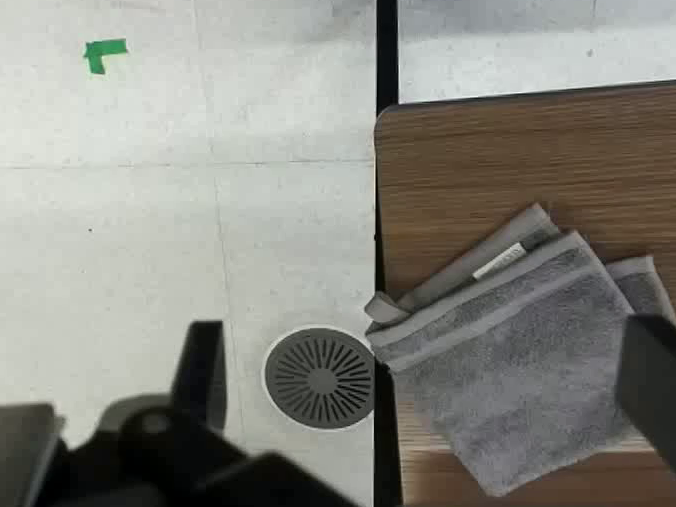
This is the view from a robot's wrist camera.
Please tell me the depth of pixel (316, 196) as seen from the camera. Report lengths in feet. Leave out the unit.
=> 4.4
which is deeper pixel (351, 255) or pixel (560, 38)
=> pixel (351, 255)
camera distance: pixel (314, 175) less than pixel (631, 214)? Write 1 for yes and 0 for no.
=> 0
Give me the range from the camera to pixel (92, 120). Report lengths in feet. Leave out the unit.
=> 4.4
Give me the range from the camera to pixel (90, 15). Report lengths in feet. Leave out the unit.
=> 4.1
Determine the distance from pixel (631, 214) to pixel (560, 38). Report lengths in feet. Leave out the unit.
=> 2.4
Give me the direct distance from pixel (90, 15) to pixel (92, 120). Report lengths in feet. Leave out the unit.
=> 0.6
